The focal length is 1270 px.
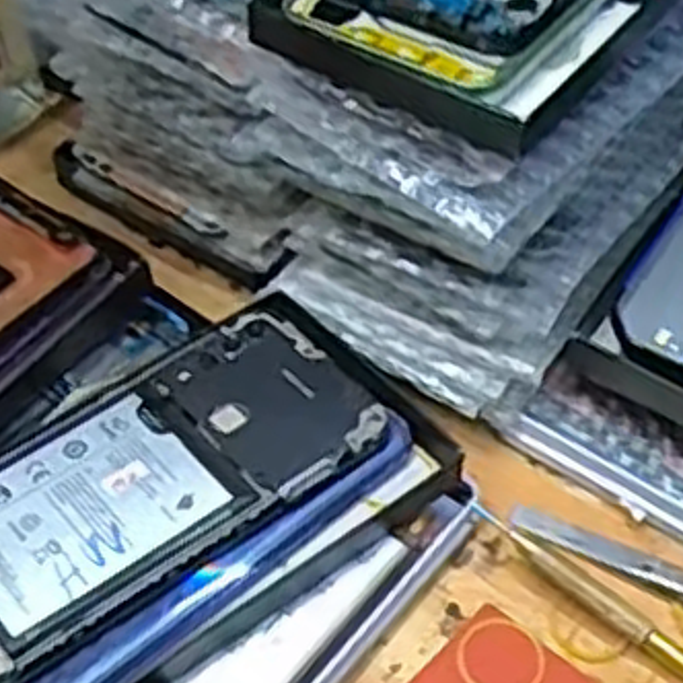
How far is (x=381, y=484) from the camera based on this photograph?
0.40 metres

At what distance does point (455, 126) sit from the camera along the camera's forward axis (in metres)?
0.37

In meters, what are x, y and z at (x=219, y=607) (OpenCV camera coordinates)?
(-0.037, 0.080, 0.374)

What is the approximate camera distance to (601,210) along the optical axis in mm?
436

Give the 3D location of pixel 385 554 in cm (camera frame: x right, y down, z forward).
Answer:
(1.4, 6.7, 39.6)

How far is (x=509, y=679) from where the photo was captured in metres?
0.39

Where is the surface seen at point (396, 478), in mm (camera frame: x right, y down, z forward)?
(17, 44, 406)

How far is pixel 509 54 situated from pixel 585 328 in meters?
0.10

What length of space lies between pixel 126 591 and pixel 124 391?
76 mm

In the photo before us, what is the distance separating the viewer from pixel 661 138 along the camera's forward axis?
0.46 m

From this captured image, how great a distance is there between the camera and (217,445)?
15.83 inches

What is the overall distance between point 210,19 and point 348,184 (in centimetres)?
6.9

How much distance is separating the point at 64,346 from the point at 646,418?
20.1cm

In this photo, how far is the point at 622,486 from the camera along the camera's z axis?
0.42m

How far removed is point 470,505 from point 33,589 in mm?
144

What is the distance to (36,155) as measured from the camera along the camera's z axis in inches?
21.18

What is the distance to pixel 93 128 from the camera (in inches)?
18.88

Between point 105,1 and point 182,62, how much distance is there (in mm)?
33
